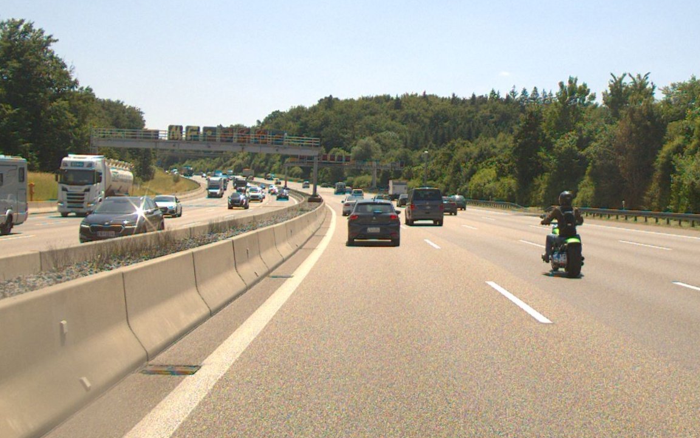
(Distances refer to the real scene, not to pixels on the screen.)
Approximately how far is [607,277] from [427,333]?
8721mm

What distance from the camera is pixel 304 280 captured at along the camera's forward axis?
1807 cm

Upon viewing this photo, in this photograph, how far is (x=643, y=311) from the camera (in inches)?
522

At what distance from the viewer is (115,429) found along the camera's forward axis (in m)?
6.58

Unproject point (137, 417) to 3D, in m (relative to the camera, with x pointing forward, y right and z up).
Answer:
(6.99, -1.48, -1.32)

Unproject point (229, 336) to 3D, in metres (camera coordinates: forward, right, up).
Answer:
(10.77, -1.30, -1.21)

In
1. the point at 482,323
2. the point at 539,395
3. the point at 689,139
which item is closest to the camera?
the point at 539,395

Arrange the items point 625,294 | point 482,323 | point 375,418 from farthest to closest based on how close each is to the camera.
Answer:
point 625,294 → point 482,323 → point 375,418

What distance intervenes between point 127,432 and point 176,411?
2.19 ft

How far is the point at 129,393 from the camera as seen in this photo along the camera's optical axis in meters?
7.69

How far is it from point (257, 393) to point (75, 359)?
1.39 metres

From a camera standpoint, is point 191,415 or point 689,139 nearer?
point 191,415

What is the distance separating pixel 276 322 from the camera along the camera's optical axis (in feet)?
39.7

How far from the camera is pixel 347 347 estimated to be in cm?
1001

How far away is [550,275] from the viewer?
1902 centimetres

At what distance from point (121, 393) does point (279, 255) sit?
1468 cm

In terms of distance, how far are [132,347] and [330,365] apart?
1.75 m

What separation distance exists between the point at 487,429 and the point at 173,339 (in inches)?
183

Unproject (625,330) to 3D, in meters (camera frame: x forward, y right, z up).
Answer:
(11.25, 3.20, -1.23)

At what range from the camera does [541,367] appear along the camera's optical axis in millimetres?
8833

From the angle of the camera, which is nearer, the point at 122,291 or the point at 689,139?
the point at 122,291

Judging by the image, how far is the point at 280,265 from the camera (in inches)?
840

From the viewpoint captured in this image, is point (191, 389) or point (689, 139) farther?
point (689, 139)
